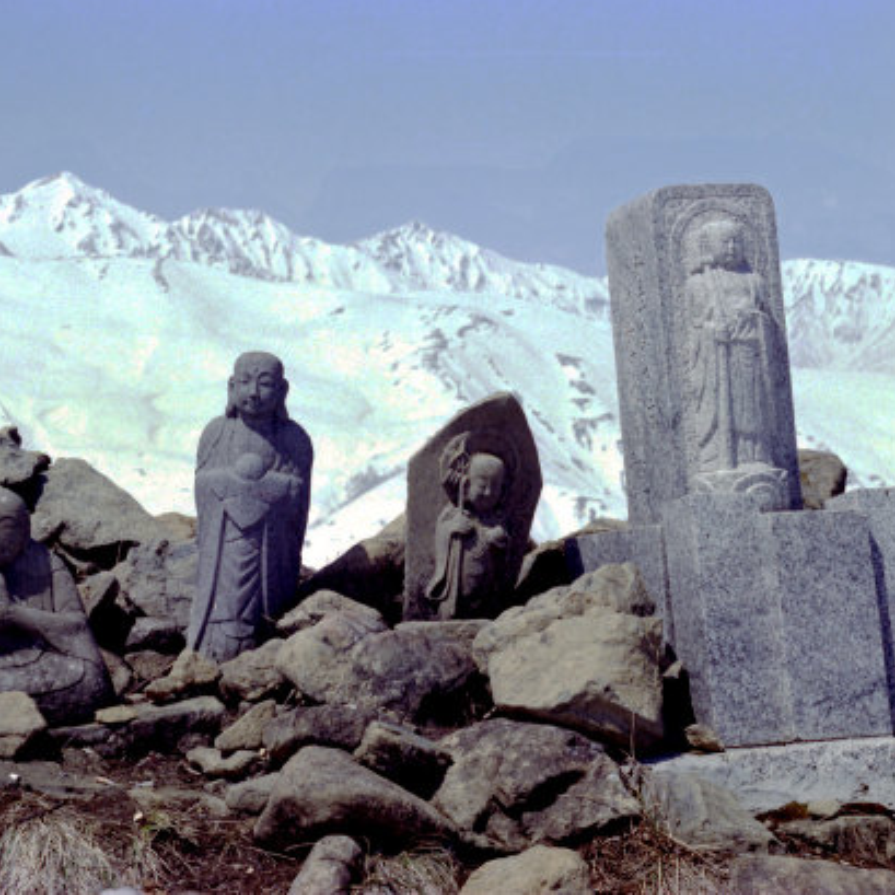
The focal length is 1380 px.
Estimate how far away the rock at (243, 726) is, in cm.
736.7
